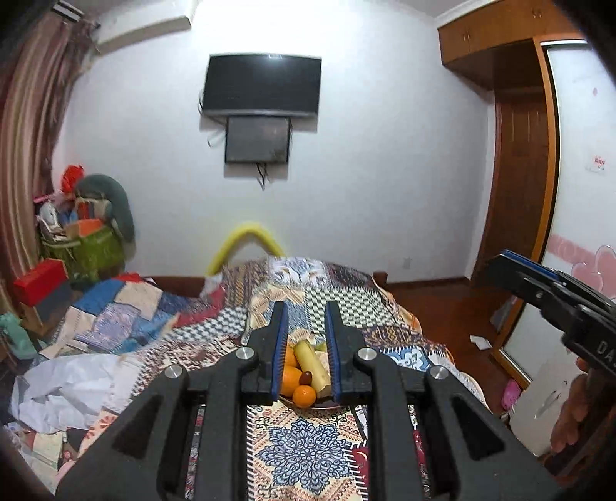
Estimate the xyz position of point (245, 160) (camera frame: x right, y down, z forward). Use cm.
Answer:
(-38.6, -53.5, 132.4)

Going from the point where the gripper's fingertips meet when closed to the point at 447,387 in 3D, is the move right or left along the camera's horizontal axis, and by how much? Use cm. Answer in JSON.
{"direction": "right", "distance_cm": 4.4}

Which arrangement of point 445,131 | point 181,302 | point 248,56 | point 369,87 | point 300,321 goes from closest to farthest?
point 300,321 → point 181,302 → point 248,56 → point 369,87 → point 445,131

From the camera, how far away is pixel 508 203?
157.9 centimetres

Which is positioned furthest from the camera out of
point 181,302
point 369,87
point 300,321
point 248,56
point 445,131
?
point 445,131

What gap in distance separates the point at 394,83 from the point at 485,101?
3.660 ft

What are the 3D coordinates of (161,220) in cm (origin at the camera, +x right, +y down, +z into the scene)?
(-101.7, -19.6, 139.4)

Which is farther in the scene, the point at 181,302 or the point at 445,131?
the point at 445,131

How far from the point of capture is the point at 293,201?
1543 mm

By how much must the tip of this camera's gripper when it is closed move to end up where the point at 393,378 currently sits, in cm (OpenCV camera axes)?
(2.8, 0.8, -6.5)

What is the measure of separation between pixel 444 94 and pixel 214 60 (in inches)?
69.51

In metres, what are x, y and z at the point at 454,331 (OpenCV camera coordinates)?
(1.062, 0.602, 1.411)

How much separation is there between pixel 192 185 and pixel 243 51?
983 millimetres

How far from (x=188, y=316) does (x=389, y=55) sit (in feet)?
6.56

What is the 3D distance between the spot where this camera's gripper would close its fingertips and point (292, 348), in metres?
0.32

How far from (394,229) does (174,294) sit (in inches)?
61.37

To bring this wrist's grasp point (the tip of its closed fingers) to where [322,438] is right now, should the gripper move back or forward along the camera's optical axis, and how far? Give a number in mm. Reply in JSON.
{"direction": "forward", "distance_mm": 142}

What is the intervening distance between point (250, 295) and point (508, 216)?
2272 millimetres

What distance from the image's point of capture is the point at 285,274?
0.75 metres

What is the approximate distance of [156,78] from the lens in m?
1.04

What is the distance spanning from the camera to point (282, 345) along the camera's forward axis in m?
0.10

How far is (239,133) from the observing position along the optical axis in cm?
126.1

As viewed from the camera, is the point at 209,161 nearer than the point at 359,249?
Yes

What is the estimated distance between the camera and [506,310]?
1262mm

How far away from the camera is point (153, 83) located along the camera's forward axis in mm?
1051

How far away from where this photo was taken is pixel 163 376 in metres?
0.06

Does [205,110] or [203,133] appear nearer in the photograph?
[205,110]
